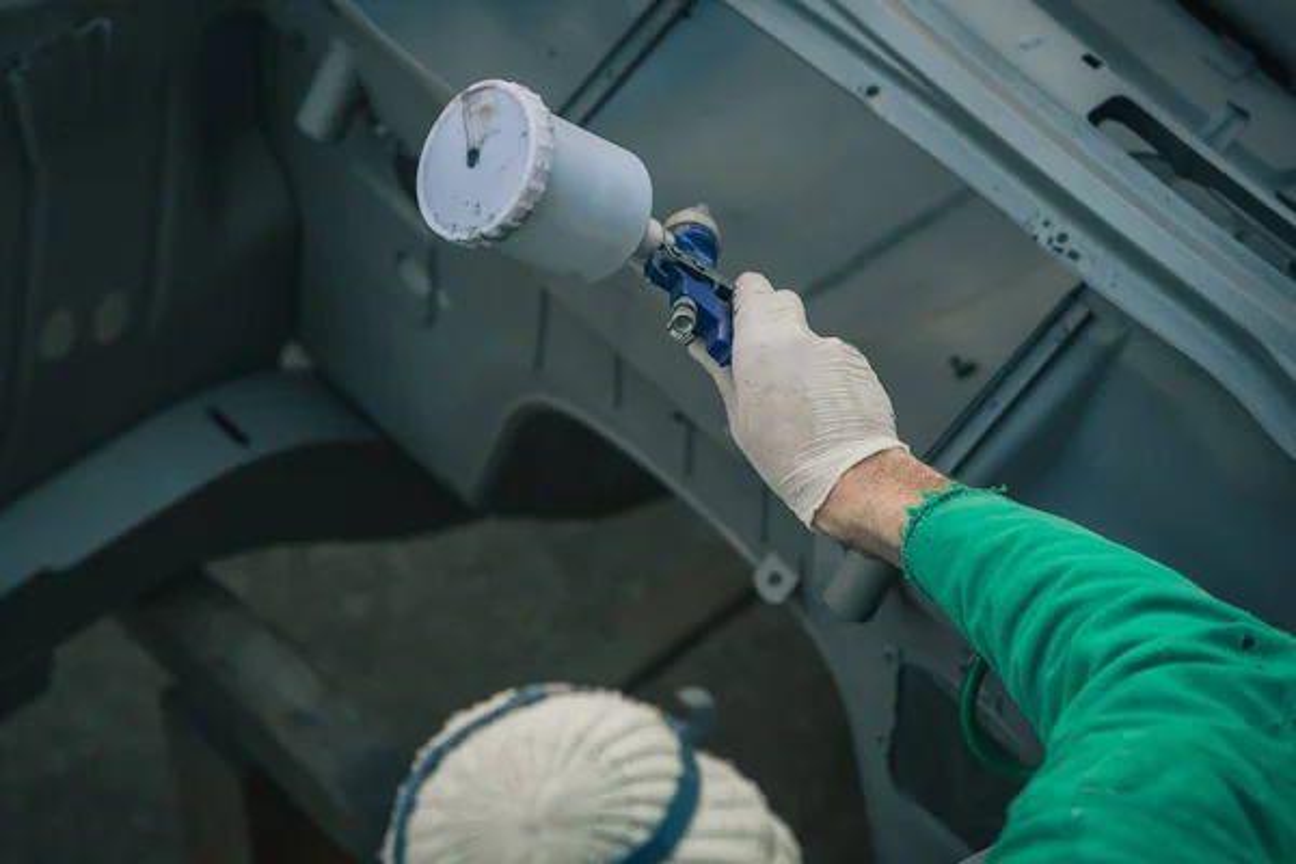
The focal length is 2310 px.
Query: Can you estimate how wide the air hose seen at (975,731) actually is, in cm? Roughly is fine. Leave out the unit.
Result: 1
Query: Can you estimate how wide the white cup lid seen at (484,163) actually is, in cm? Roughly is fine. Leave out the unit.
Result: 9
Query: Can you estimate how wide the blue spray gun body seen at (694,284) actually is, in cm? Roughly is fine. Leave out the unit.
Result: 4
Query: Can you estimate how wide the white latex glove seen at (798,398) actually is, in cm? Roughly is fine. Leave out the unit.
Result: 9
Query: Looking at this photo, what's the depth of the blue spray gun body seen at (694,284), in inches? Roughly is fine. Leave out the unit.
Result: 52
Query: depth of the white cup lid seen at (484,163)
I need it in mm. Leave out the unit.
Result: 1254
